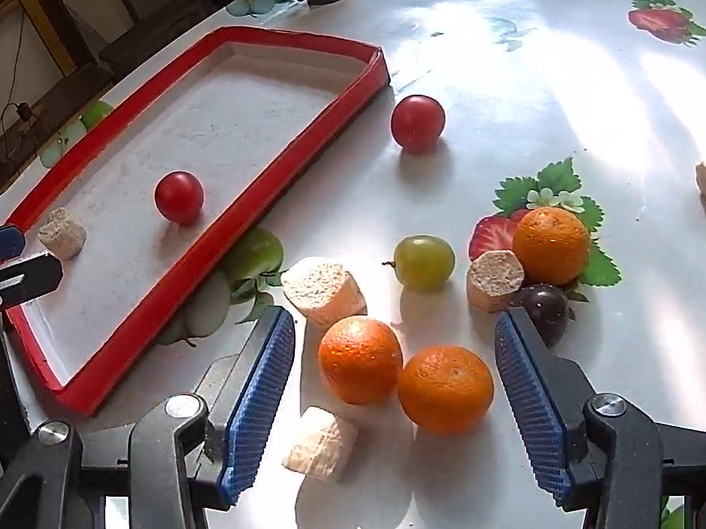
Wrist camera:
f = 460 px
what's the camera-frame offset from the red tomato at (181, 193) to the green grape at (423, 261) (left/right, up/down, forward/back)? Report lengths in inches. Use signs: + is right and down and forward. Return JSON. -> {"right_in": 5.6, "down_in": 1.2, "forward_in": -2.3}
Is the green grape narrow enough for the fingers, given they open to 2 inches? Return JSON. -> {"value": true}
